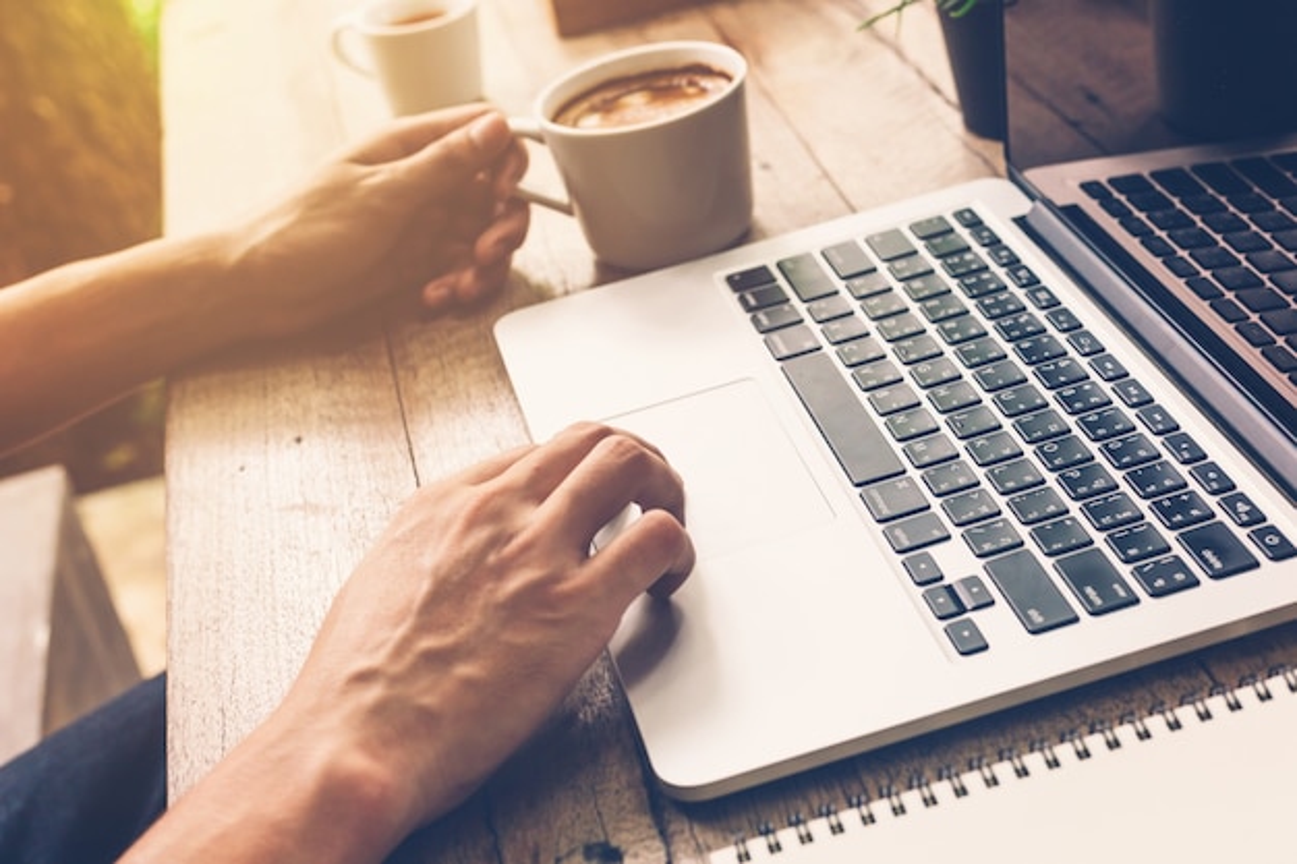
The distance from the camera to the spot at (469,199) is 92.0 centimetres.
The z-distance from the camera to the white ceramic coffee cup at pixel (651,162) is 84.2 centimetres.
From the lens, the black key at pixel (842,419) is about 75.6 centimetres away.
